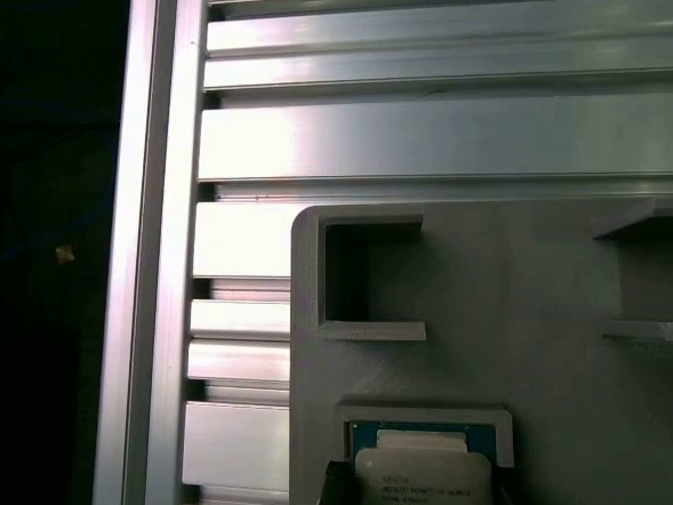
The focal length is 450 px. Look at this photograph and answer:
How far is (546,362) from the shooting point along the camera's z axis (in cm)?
15.2

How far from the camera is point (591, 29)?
0.552 feet

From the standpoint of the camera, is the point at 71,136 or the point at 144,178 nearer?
the point at 144,178

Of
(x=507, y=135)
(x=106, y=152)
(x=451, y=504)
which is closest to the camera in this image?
(x=451, y=504)

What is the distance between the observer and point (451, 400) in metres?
0.149

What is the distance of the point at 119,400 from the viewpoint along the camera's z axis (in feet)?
0.554

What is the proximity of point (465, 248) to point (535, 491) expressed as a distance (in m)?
0.085

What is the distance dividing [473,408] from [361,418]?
1.43 inches

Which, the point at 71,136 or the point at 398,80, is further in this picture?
the point at 71,136

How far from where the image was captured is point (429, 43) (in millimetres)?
170

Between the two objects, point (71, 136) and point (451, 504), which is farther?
point (71, 136)

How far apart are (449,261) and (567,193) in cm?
5.1

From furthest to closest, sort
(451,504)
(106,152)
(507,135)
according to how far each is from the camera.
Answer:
(106,152) > (507,135) > (451,504)

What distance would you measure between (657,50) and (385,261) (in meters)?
0.129

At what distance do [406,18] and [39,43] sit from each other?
4.603 ft

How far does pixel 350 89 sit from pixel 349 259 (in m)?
0.065

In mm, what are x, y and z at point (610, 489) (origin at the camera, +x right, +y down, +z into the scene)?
(93, 80, 151)

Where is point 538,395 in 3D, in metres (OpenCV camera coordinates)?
(0.068, 0.048, 0.151)

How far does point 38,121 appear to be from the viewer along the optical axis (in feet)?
3.890

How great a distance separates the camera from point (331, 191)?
0.170m

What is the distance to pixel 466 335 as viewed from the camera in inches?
5.99

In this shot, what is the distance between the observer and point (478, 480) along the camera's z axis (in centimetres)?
12.9

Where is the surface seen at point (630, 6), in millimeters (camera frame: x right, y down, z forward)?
(110, -92, 168)
